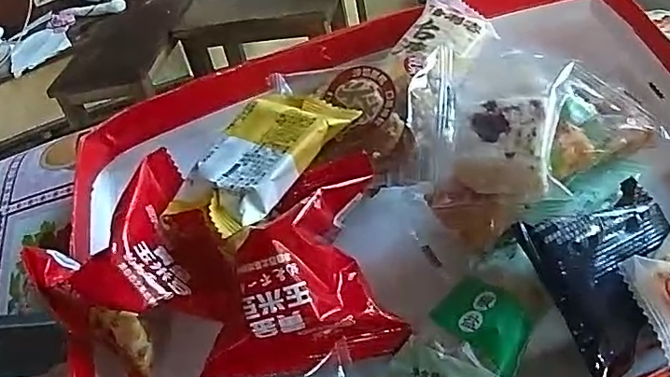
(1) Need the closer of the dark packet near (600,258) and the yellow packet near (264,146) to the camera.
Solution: the dark packet
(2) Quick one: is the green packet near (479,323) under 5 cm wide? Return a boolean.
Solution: true
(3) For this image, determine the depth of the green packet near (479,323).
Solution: 18.0 cm
